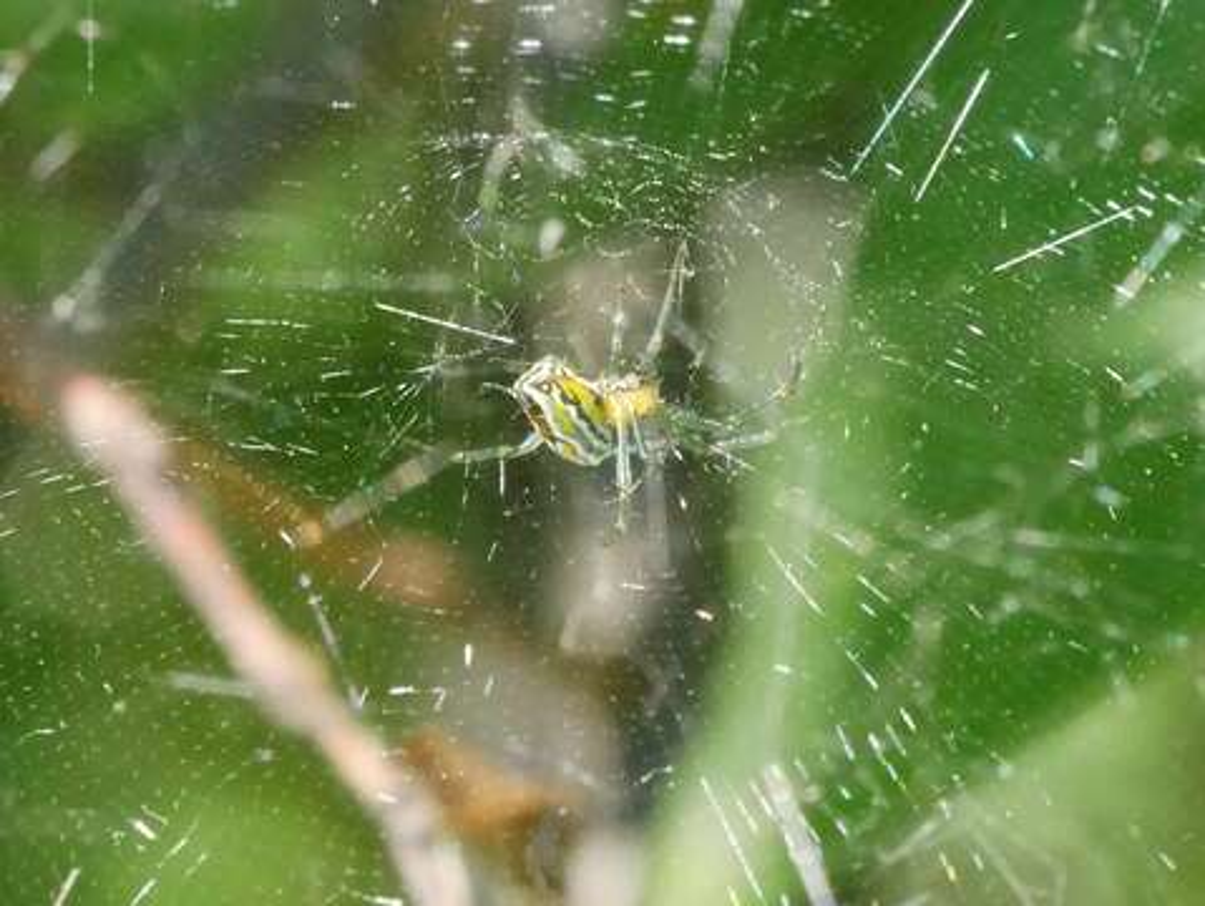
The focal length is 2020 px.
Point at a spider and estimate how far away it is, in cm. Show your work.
Position in the image: (574, 426)
Edges: (303, 527), (796, 376)
Size in pixels = sqrt((796 - 303)**2 + (527 - 376)**2) = 516 px
Actual size ~ 2.4 cm
Depth = focal length * actual size / size in pixels = 2020 * 2.4 / 516 = 9.4 cm
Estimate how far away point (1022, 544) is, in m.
0.092
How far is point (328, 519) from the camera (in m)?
0.094
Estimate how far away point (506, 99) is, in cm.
8.5
